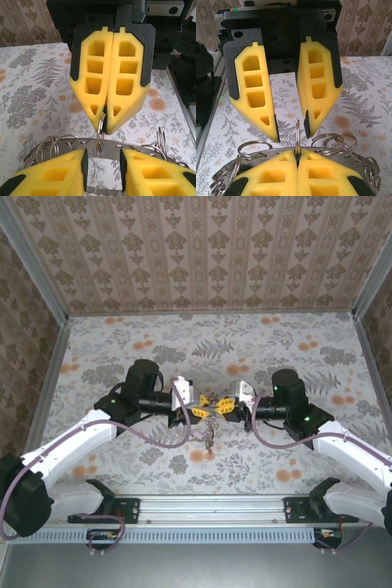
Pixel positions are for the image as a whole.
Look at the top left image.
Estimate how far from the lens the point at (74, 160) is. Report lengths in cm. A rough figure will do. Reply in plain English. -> The point at (74, 160) sits about 8 centimeters away.
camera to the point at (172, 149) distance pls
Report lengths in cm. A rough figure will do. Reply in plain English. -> It's about 31 centimeters away.
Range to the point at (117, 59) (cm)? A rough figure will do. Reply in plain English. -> I'd estimate 10 centimeters.
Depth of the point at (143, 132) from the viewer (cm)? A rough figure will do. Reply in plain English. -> Depth: 34 centimeters.
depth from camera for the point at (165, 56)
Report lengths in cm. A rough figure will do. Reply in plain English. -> Estimated at 14 centimeters.
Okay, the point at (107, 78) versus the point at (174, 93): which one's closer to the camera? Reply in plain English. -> That's the point at (107, 78).
